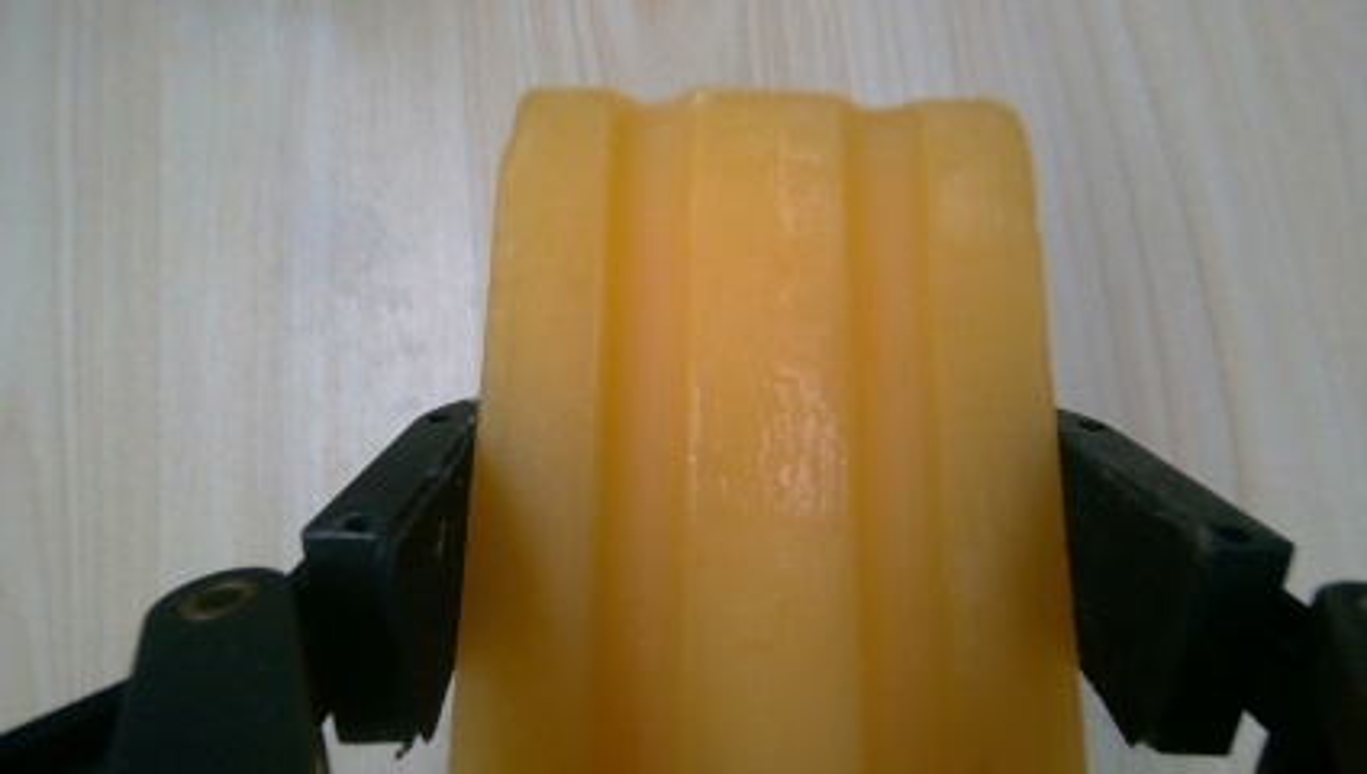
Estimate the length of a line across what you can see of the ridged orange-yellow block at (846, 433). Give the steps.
Real span ≈ 6.3 cm
Endpoints: (481, 433), (1052, 433)
Span in pixels = 1052 - 481 = 571 px
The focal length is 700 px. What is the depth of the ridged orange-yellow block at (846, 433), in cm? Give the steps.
Depth = focal length · real span / span in pixels = 700 · 6.3 / 571 = 7.7 cm
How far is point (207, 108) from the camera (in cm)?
19.0
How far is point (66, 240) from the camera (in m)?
0.185
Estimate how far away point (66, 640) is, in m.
0.169
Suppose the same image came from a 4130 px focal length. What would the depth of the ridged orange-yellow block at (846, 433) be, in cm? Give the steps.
Depth = focal length · real span / span in pixels = 4130 · 6.3 / 571 = 45.6 cm
